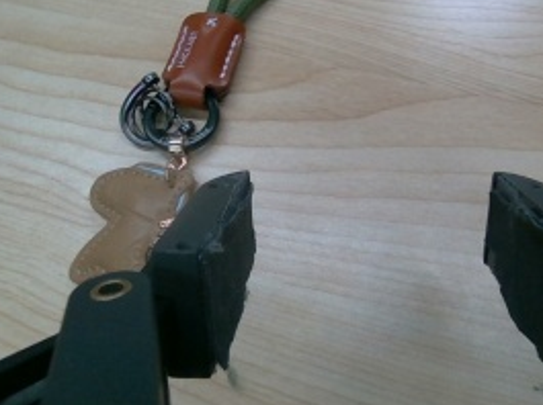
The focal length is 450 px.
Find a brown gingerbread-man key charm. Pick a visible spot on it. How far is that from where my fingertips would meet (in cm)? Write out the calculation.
Where the fingertips would meet: at (370, 205), depth ~ 11.2 cm
Brown gingerbread-man key charm: at (138, 195), depth ~ 14.8 cm
Forward = object depth - fingertip depth = 14.8 - 11.2 = 3.6 cm
Right of the fingertips ~ -7.5 cm
Down from the fingertips ~ -0.1 cm
Straight-line distance = sqrt(forward**2 + right**2 + down**2) = sqrt(3.6**2 + (-7.5)**2 + (-0.1)**2) = 8.3 cm
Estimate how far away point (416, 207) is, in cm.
15.0
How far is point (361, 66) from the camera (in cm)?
17.5
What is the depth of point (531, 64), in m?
0.17
